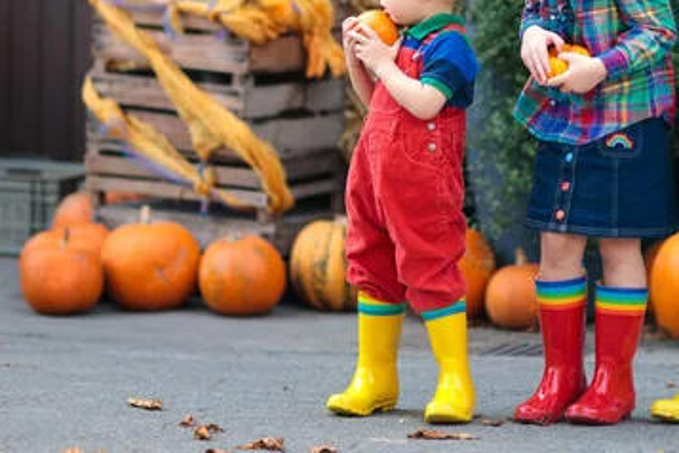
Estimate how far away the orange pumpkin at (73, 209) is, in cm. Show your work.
Opposite edges: (52, 216), (94, 216)
Physical size ≈ 15.8 cm
Size in the image = 94 − 52 = 42 px
Focal length ≈ 3190 px
Distance from the camera = focal length × physical size ÷ size in the image = 3190 × 15.8 ÷ 42 = 1200.0 cm
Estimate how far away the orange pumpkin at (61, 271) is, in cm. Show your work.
Opposite edges: (61, 228), (61, 315)
Physical size ≈ 29.0 cm
Size in the image = 315 − 228 = 87 px
Distance from the camera = focal length × physical size ÷ size in the image = 3190 × 29.0 ÷ 87 = 1063.3 cm
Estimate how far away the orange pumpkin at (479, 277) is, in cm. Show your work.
Opposite edges: (485, 238), (468, 317)
Physical size ≈ 27.3 cm
Size in the image = √((485 − 468)² + (317 − 238)²) = 81 px
Distance from the camera = focal length × physical size ÷ size in the image = 3190 × 27.3 ÷ 81 = 1075.1 cm
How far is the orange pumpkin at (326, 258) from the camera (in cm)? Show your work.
Opposite edges: (322, 219), (322, 310)
Physical size ≈ 31.2 cm
Size in the image = 310 − 219 = 91 px
Distance from the camera = focal length × physical size ÷ size in the image = 3190 × 31.2 ÷ 91 = 1093.7 cm
